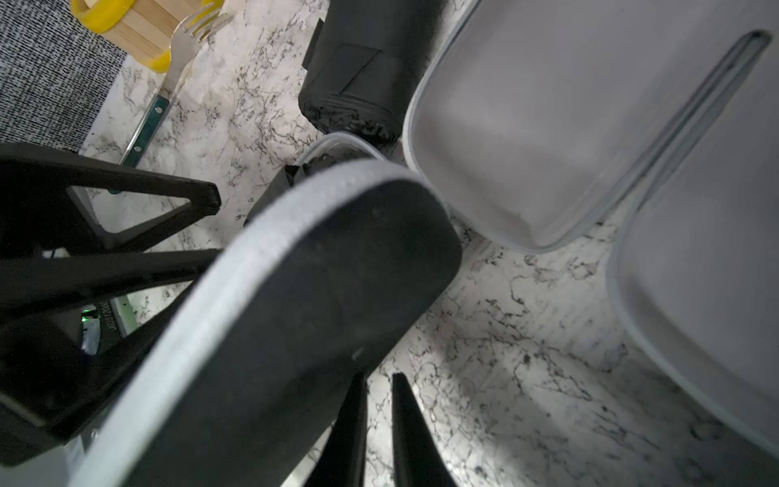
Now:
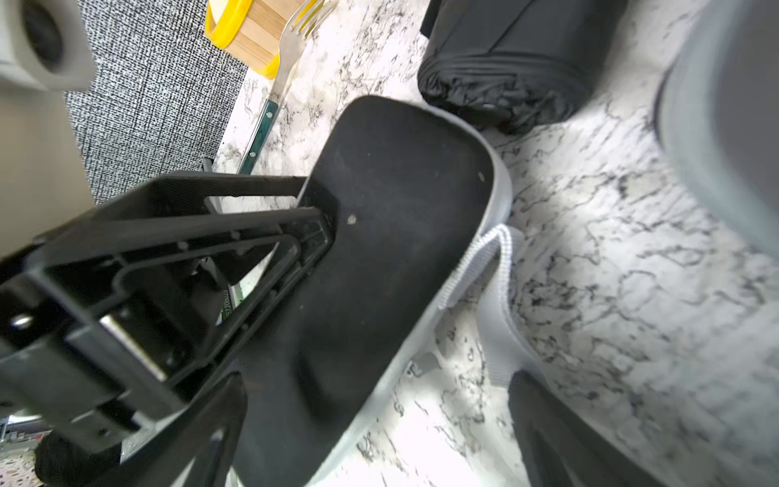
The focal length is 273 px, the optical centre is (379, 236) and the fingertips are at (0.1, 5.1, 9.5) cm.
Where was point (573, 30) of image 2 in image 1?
[387, 91]
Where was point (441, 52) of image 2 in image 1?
[311, 87]
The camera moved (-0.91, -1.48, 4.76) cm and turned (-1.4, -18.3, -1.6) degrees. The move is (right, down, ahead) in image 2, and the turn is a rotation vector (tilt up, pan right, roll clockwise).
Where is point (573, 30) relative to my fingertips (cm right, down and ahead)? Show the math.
In image 1: (387, 91)
Lens distortion: small
Corrected for the turn = (387, 91) rotated by (1.4, 18.3, 1.6) degrees = (484, 74)
Parallax in x = 484 - 573 = -89 px
Pixels from centre = 484 - 379 = 105 px
Depth = (focal length * move right - pixels from centre * move ahead) / parallax = (273 * (-0.91) - 105 * 4.76) / (-89) = (-248.43 - 499.8) / (-89) = -748.23 / (-89) = 8.4 cm
Right of the camera: about 6.0 cm
Down from the camera: about -5.9 cm
From the fingertips = (right, down, depth) - fingertips = (6.0, -5.9, 8.4) - (0.1, 5.1, 9.5) = (5.9, -11.0, -1.1) cm
Would the fingertips close on that exact spot? no
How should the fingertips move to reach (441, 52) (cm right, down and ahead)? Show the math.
In image 1: (311, 87)
Lens distortion: small
Corrected for the turn = (311, 87) rotated by (1.4, 18.3, 1.6) degrees = (403, 81)
Parallax in x = 403 - 441 = -38 px
Pixels from centre = 403 - 379 = 24 px
Depth = (focal length * move right - pixels from centre * move ahead) / parallax = (273 * (-0.91) - 24 * 4.76) / (-38) = (-248.43 - 114.24) / (-38) = -362.67 / (-38) = 9.5 cm
Right of the camera: about 2.2 cm
Down from the camera: about -6.0 cm
From the fingertips = (right, down, depth) - fingertips = (2.2, -6.0, 9.5) - (0.1, 5.1, 9.5) = (2.1, -11.1, 0.0) cm
Would the fingertips close on that exact spot? no
